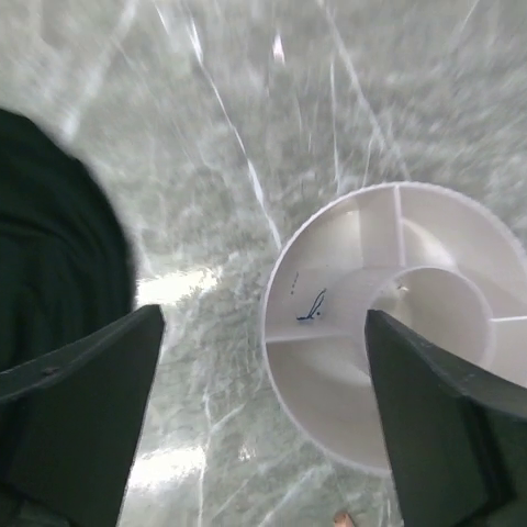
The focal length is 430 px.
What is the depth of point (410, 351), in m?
0.10
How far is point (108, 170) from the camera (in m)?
0.30
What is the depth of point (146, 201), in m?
0.30
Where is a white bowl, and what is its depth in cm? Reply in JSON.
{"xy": [466, 302], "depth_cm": 20.9}
